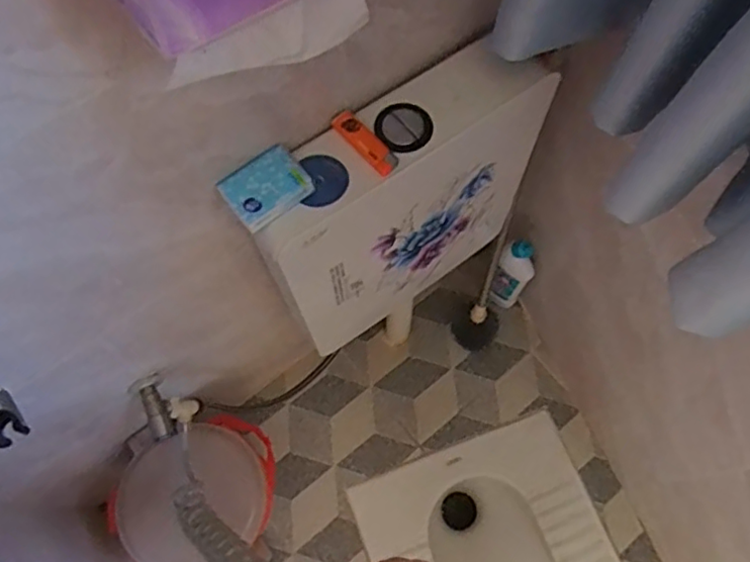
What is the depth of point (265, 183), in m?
0.56
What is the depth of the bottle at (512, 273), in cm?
113.6
